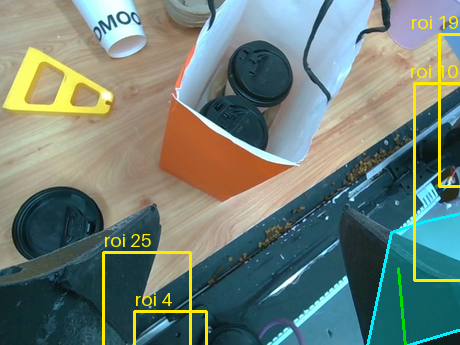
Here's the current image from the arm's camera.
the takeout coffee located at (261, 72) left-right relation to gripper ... right
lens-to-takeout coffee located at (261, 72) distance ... 0.401 m
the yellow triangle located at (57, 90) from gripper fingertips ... 0.425 m
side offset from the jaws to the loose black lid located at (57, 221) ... 0.233 m to the left
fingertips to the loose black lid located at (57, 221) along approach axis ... 0.108 m
